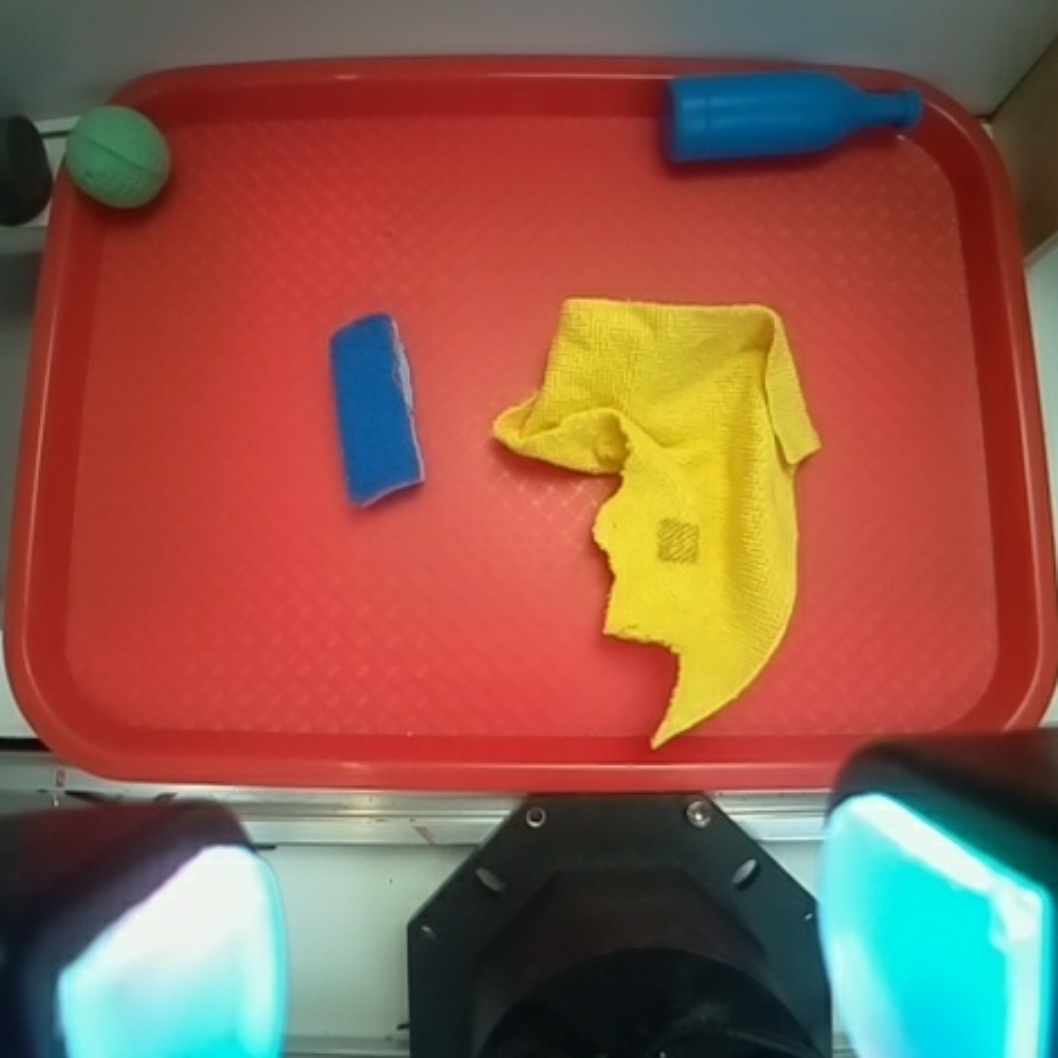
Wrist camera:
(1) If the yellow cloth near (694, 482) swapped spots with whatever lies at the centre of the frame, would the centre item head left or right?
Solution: Right.
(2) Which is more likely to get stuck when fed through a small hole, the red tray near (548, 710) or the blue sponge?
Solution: The red tray.
